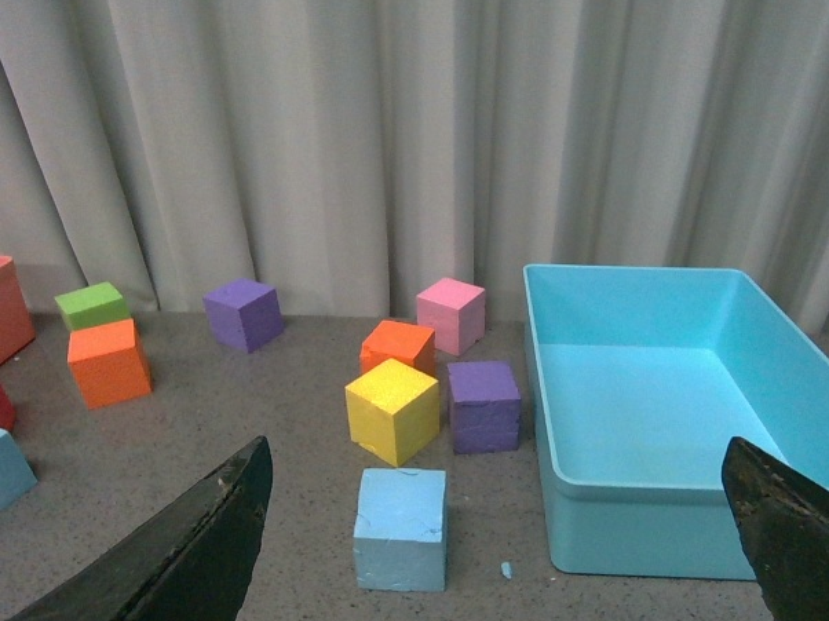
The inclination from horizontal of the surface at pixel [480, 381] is 2 deg.
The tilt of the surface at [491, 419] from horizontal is 89 deg.
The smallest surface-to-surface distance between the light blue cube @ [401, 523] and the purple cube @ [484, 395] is 3.0in.
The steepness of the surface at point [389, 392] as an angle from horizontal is 2 deg.
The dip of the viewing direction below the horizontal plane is 29 deg.
